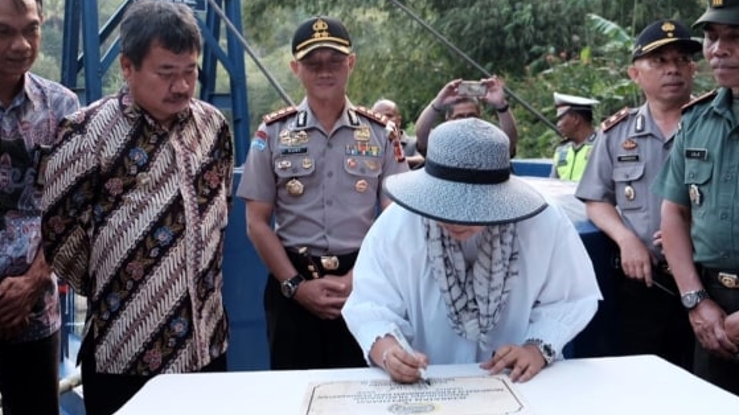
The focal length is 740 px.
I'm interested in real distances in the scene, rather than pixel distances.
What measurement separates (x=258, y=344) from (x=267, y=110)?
519 inches

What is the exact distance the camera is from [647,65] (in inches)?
107

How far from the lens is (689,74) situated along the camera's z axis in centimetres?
268

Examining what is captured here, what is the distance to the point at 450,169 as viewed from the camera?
5.32 feet

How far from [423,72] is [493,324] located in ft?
37.5

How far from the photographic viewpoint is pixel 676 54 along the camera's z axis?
8.75 feet

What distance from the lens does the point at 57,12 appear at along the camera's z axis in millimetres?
5678

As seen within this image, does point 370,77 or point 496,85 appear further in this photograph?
point 370,77

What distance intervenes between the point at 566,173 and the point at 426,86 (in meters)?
8.56

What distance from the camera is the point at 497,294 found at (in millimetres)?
1770

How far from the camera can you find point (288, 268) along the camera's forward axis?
247cm

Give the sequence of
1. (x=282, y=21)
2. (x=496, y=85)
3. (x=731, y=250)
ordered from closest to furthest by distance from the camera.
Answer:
(x=731, y=250)
(x=496, y=85)
(x=282, y=21)

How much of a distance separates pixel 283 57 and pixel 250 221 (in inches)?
564

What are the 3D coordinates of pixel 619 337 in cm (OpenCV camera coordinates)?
(91, 48, 269)

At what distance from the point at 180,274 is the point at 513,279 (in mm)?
842

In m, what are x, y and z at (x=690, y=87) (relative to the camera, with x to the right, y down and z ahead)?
(1.19, -0.44, 2.72)

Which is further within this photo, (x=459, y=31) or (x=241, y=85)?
(x=459, y=31)

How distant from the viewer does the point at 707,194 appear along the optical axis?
2.24 m

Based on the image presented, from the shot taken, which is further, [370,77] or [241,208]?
[370,77]

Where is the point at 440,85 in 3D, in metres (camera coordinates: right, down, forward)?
(1.22, -2.09, 12.62)

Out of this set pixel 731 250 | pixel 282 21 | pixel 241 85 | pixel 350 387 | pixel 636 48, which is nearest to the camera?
pixel 350 387

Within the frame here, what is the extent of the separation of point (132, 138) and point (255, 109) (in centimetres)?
1409

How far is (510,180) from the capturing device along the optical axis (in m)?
1.69
